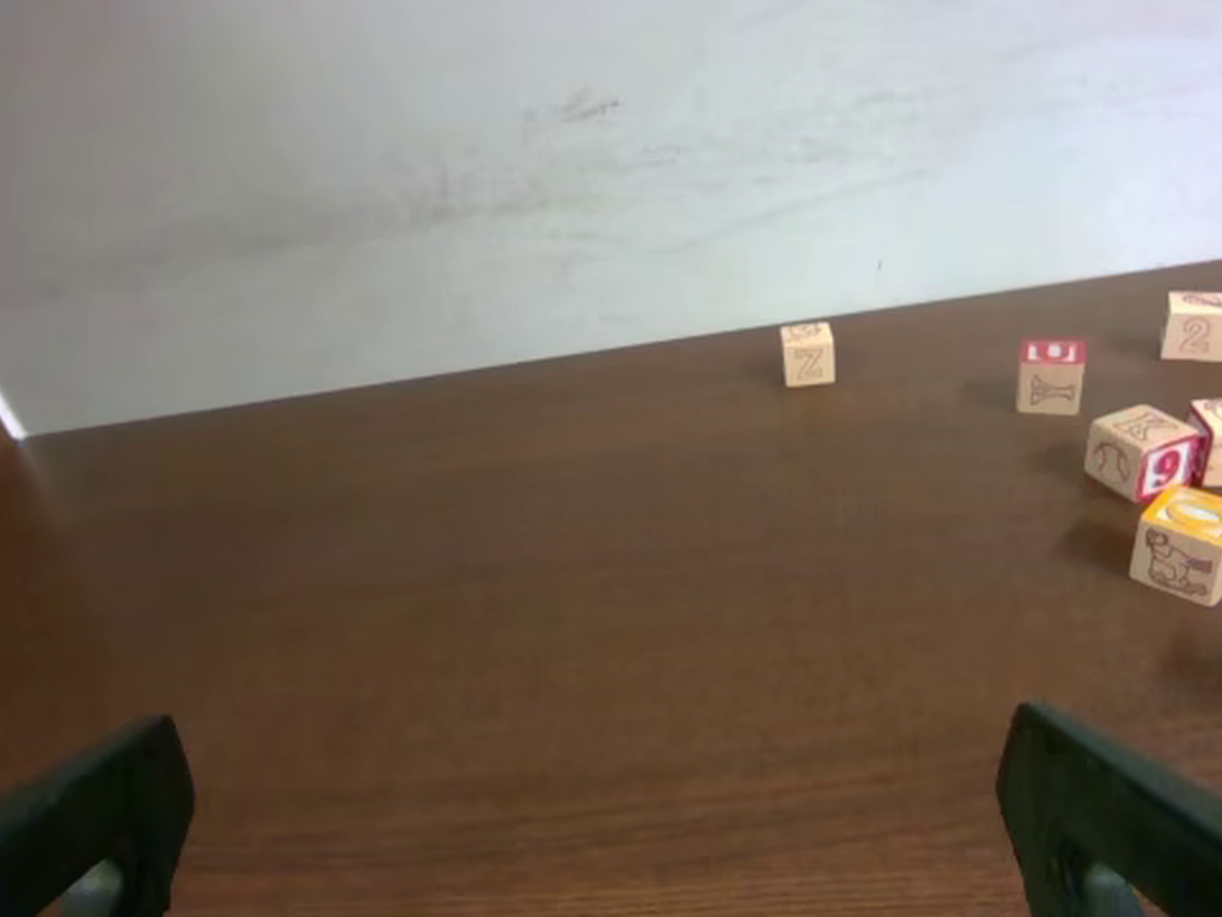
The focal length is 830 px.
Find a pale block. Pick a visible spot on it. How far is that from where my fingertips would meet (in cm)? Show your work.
Where the fingertips would meet: pixel (593, 752), depth ≈ 9.5 cm
Pale block: pixel (1195, 533), depth ≈ 30.7 cm
Forward = object depth - fingertip depth = 30.7 - 9.5 = 21.2 cm
Right of the fingertips ≈ 22.3 cm
Down from the fingertips ≈ -0.6 cm
Straight-line distance = √(forward² + right² + down²) = √(21.2² + 22.3² + (-0.6)²) = 30.8 cm
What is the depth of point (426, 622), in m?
0.383
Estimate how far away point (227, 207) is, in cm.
59.1
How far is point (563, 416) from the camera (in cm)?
53.8
